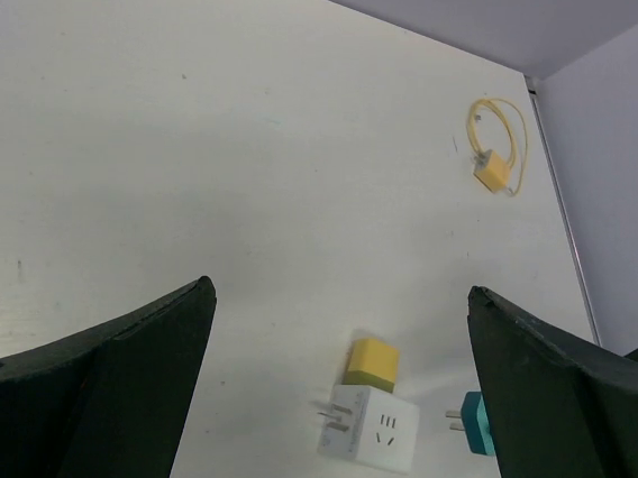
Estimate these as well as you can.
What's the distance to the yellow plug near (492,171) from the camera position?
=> The camera is 60.2 centimetres from the yellow plug near (492,171).
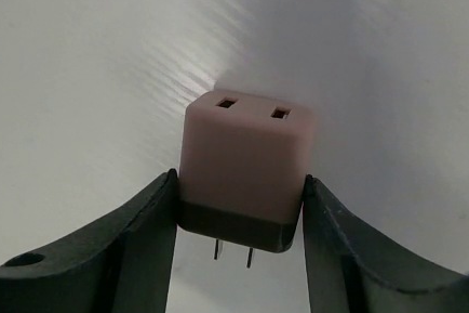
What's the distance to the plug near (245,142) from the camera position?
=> The camera is 12.8 centimetres from the plug near (245,142).
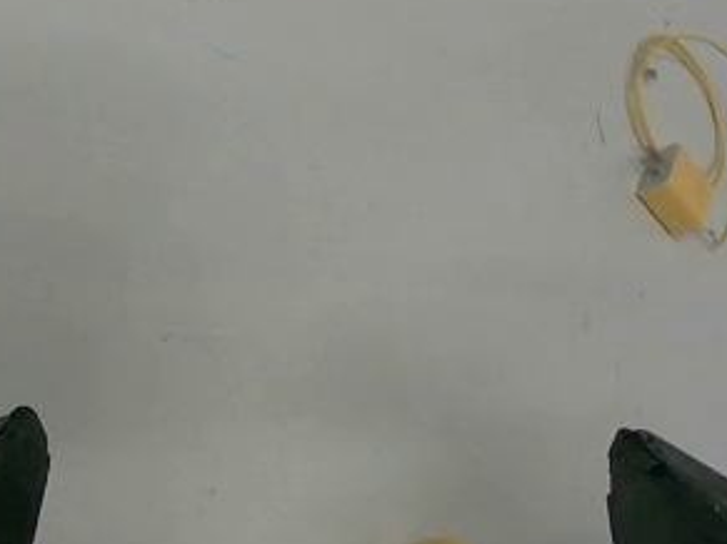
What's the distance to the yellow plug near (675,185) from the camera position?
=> The camera is 62.0 centimetres from the yellow plug near (675,185).
